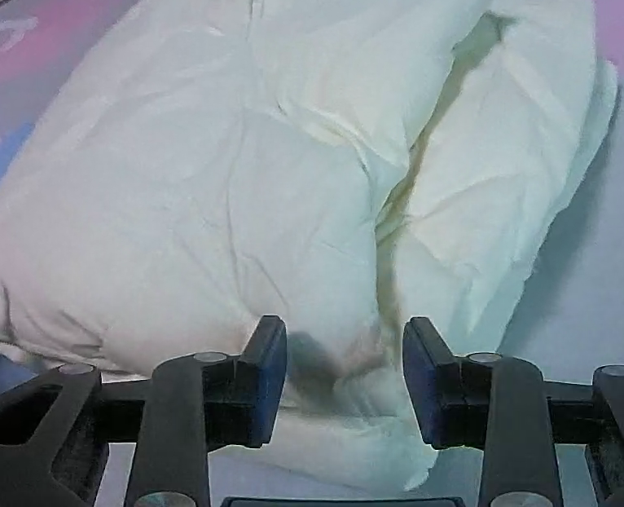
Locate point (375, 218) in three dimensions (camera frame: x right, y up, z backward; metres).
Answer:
(0.020, 0.011, -0.189)

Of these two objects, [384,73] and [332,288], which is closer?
[332,288]

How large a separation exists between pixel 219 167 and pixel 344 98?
0.164ft

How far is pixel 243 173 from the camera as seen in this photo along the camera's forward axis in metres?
0.196

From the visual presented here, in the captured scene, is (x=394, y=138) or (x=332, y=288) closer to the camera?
(x=332, y=288)

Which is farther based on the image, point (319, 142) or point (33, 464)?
point (319, 142)

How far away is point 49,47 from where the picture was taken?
57.0 cm

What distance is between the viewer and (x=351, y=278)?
17.3 centimetres

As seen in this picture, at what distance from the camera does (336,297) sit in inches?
6.72

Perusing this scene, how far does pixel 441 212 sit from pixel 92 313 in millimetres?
121

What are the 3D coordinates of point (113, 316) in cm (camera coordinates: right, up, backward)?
(-6.5, -2.2, -19.4)

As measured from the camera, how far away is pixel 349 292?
0.171 metres

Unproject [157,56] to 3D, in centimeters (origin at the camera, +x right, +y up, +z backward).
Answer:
(-7.0, 8.6, -25.7)

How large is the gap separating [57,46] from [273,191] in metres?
0.489

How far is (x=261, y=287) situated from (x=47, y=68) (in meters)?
0.469

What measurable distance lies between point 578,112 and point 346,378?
5.91 inches

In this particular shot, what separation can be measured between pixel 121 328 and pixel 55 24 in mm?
548

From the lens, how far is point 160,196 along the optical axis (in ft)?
0.665

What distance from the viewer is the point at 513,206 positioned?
20.1cm

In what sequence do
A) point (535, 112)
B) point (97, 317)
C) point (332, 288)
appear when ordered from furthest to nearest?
point (535, 112)
point (97, 317)
point (332, 288)

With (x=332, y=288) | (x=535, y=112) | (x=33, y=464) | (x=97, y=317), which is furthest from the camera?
(x=535, y=112)

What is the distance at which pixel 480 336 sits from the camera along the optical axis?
19.5 cm

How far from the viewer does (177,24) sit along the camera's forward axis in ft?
0.882
